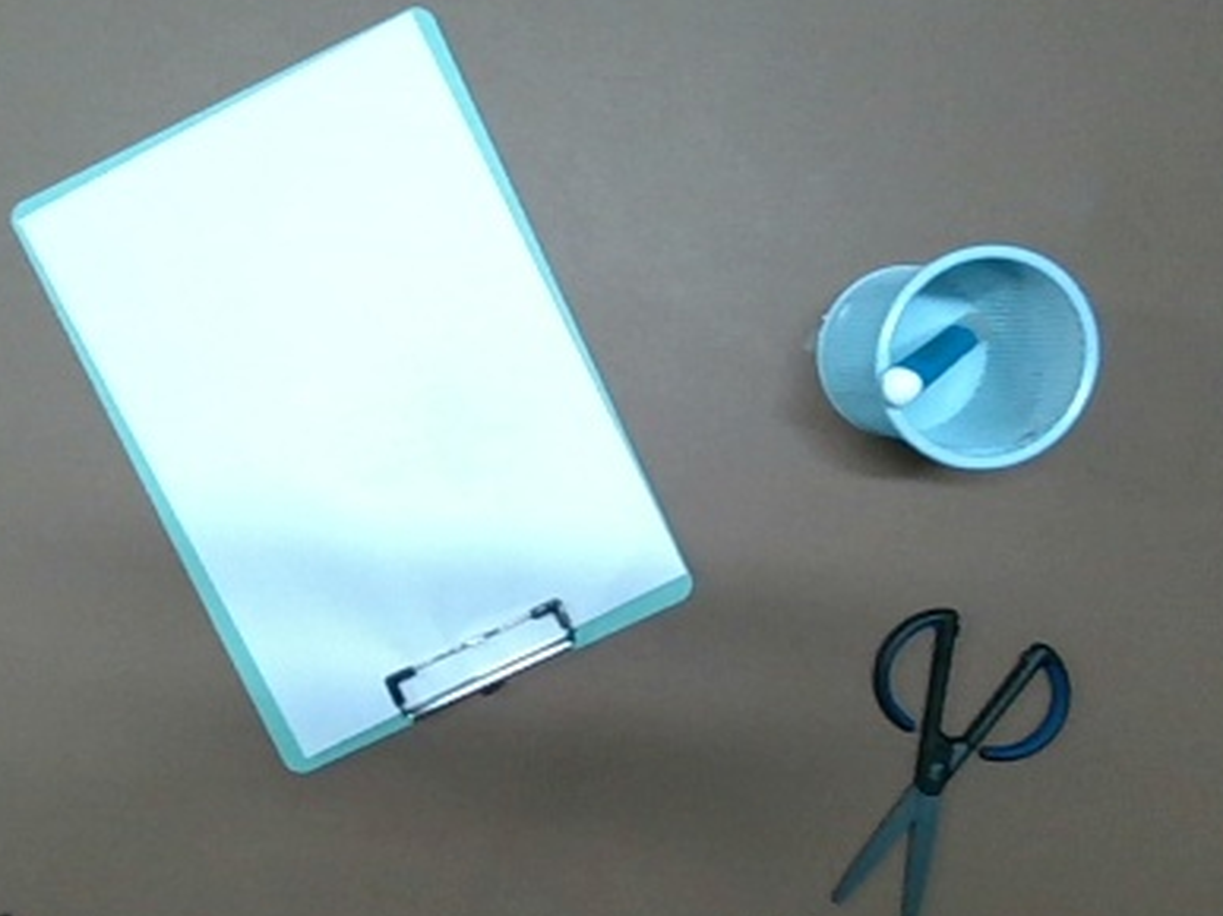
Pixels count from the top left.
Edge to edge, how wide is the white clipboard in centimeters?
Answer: 22.0 centimetres
